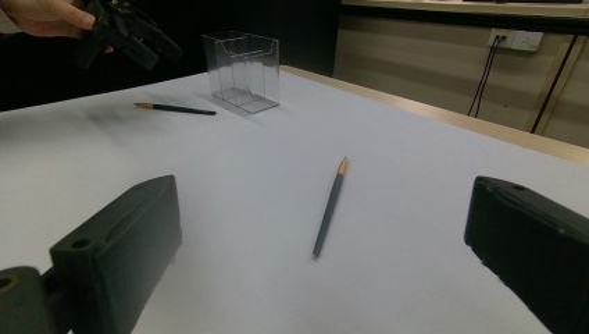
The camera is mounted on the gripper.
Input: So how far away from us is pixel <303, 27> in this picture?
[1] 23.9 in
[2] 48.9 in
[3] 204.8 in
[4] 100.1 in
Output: [2] 48.9 in
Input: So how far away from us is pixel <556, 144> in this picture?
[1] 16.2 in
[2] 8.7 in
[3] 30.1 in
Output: [1] 16.2 in
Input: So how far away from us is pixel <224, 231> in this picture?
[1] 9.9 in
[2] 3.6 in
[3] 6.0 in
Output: [1] 9.9 in
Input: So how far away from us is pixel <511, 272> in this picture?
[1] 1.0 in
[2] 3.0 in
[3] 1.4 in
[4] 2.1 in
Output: [2] 3.0 in
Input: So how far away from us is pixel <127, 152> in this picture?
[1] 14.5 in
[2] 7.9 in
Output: [1] 14.5 in
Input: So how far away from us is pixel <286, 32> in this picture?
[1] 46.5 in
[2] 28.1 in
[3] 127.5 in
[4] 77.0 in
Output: [1] 46.5 in
